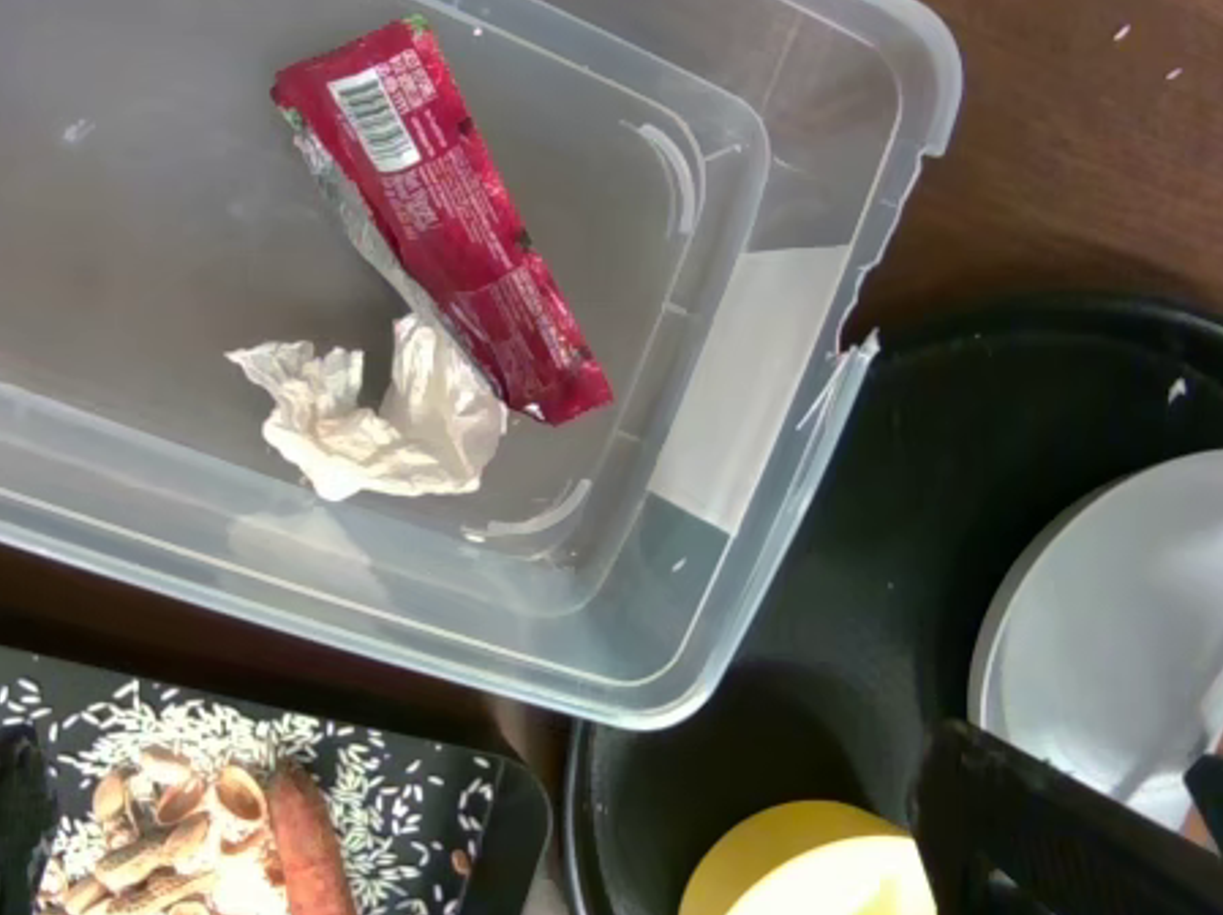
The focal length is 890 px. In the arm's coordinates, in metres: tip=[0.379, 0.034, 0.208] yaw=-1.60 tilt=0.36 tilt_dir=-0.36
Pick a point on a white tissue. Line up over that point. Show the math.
White tissue: pixel (407, 450)
Going straight down, the gripper lands at: (415, 496)
Error right in the picture: about -0.002 m
Error up in the picture: about 0.015 m
Picture right, in the arm's axes = (cos(yaw), sin(yaw)) = (cos(-1.60), sin(-1.60)) = (-0.029, -1.000)
Picture up, in the arm's axes = (-sin(yaw), cos(yaw)) = (1.000, -0.029)
Move = error right * picture right + error up * picture up = -0.002 * (-0.029, -1.000) + 0.015 * (1.000, -0.029) = (0.015, 0.002) m
Goal = tip + move = (0.379, 0.034) + (0.015, 0.002) = (0.394, 0.036) m
Length of the move = sqrt(0.015^2 + 0.002^2) = 0.015 m
Lined up before moving (within 0.02 m)? 0.015 < 0.02, so yes
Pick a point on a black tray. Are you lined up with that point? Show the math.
Black tray: pixel (1022, 404)
Going straight down, the gripper lands at: (415, 496)
Error right in the picture: about 0.231 m
Error up in the picture: about 0.028 m
Picture right, in the arm's axes = (cos(yaw), sin(yaw)) = (cos(-1.60), sin(-1.60)) = (-0.029, -1.000)
Picture up, in the arm's axes = (-sin(yaw), cos(yaw)) = (1.000, -0.029)
Move = error right * picture right + error up * picture up = 0.231 * (-0.029, -1.000) + 0.028 * (1.000, -0.029) = (0.021, -0.232) m
Goal = tip + move = (0.379, 0.034) + (0.021, -0.232) = (0.400, -0.198) m
Length of the move = sqrt(0.021^2 + (-0.232)^2) = 0.233 m
Lined up (within 0.02 m)? 0.233 >= 0.02, so no
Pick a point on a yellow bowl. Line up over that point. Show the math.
Yellow bowl: pixel (810, 875)
Going straight down, the gripper lands at: (415, 496)
Error right in the picture: about 0.135 m
Error up in the picture: about -0.133 m
Picture right, in the arm's axes = (cos(yaw), sin(yaw)) = (cos(-1.60), sin(-1.60)) = (-0.029, -1.000)
Picture up, in the arm's axes = (-sin(yaw), cos(yaw)) = (1.000, -0.029)
Move = error right * picture right + error up * picture up = 0.135 * (-0.029, -1.000) + (-0.133) * (1.000, -0.029) = (-0.137, -0.131) m
Goal = tip + move = (0.379, 0.034) + (-0.137, -0.131) = (0.242, -0.097) m
Length of the move = sqrt((-0.137)^2 + (-0.131)^2) = 0.190 m
Lined up before moving (within 0.02 m)? 0.190 >= 0.02, so no
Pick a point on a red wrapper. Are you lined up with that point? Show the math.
Red wrapper: pixel (369, 99)
Going straight down, the gripper lands at: (415, 496)
Error right in the picture: about -0.014 m
Error up in the picture: about 0.122 m
Picture right, in the arm's axes = (cos(yaw), sin(yaw)) = (cos(-1.60), sin(-1.60)) = (-0.029, -1.000)
Picture up, in the arm's axes = (-sin(yaw), cos(yaw)) = (1.000, -0.029)
Move = error right * picture right + error up * picture up = -0.014 * (-0.029, -1.000) + 0.122 * (1.000, -0.029) = (0.122, 0.010) m
Goal = tip + move = (0.379, 0.034) + (0.122, 0.010) = (0.501, 0.044) m
Length of the move = sqrt(0.122^2 + 0.010^2) = 0.122 m
Lined up (within 0.02 m)? 0.122 >= 0.02, so no
